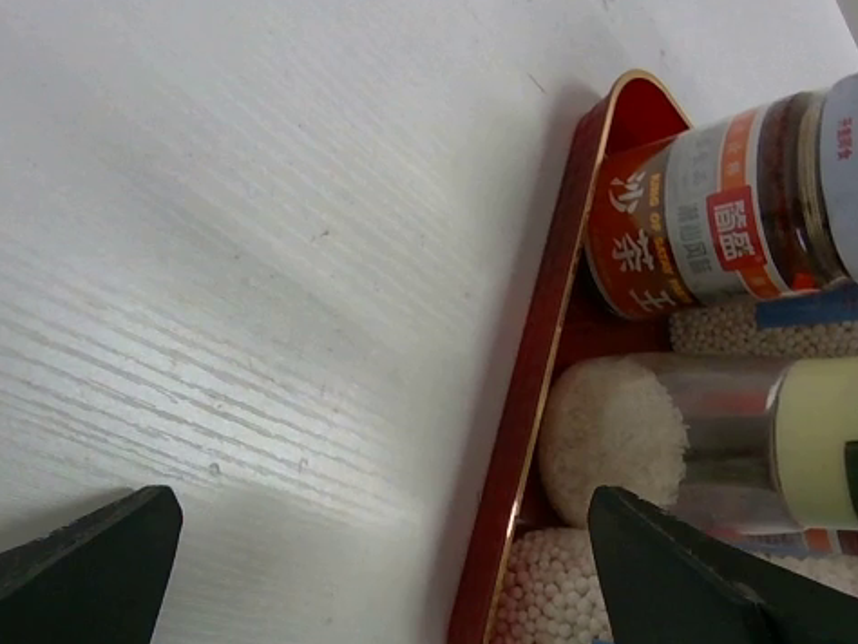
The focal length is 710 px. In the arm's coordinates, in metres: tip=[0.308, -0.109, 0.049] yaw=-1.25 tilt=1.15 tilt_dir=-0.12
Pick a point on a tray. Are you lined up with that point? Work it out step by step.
Tray: pixel (558, 333)
Where the gripper would land if lowered straight down: (284, 501)
Gap right in the picture ~ 0.084 m
Gap up in the picture ~ 0.050 m
Picture right, in the arm's axes = (cos(yaw), sin(yaw)) = (cos(-1.25), sin(-1.25)) = (0.315, -0.949)
Picture up, in the arm's axes = (-sin(yaw), cos(yaw)) = (0.949, 0.315)
Move = gap right * picture right + gap up * picture up = 0.084 * (0.315, -0.949) + 0.050 * (0.949, 0.315) = (0.074, -0.064) m
Goal = tip + move = (0.308, -0.109) + (0.074, -0.064) = (0.382, -0.173) m
Distance to move = sqrt(0.074**2 + (-0.064)**2) = 0.098 m
Lined up (within 0.02 m)? 0.098 >= 0.02, so no
